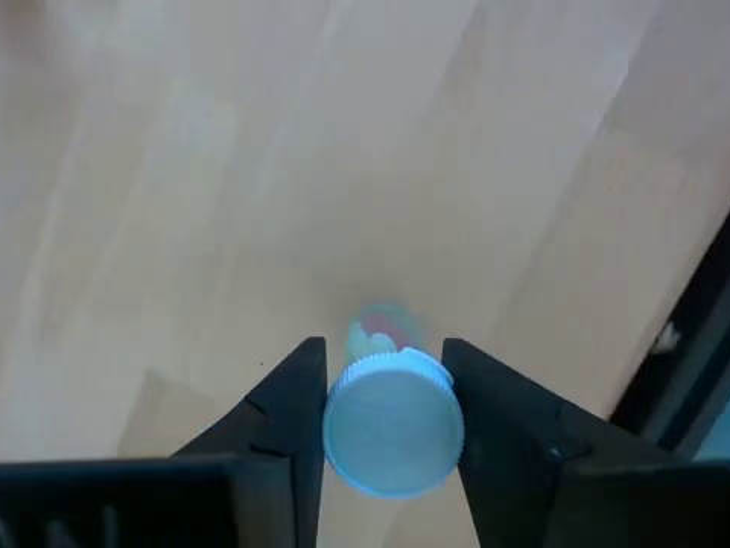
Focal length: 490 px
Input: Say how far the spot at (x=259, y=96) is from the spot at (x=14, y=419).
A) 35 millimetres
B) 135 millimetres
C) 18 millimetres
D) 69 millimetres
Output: B)
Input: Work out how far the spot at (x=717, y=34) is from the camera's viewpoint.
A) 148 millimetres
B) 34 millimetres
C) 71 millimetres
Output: A)
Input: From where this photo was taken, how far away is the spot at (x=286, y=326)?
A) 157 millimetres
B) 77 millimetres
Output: A)
